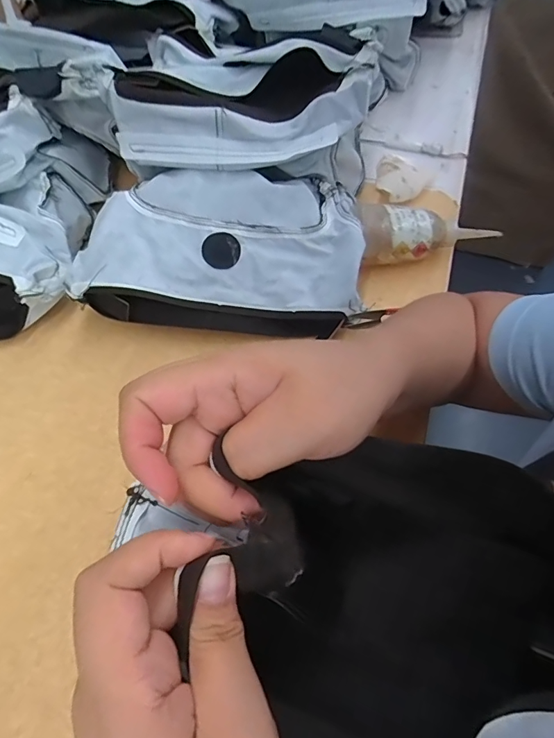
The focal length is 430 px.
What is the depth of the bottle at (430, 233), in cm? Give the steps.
Endpoints: (363, 234), (502, 234)
Physical size ≈ 15.5 cm
Apparent size = 502 - 363 = 139 px
Distance = focal length * physical size / apparent size = 430 * 15.5 / 139 = 47.9 cm
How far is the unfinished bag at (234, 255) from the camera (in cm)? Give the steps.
Endpoints: (69, 272), (360, 302)
Physical size ≈ 31.4 cm
Apparent size = sqrt((360 - 69)^2 + (302 - 272)^2) = 293 px
Distance = focal length * physical size / apparent size = 430 * 31.4 / 293 = 46.1 cm
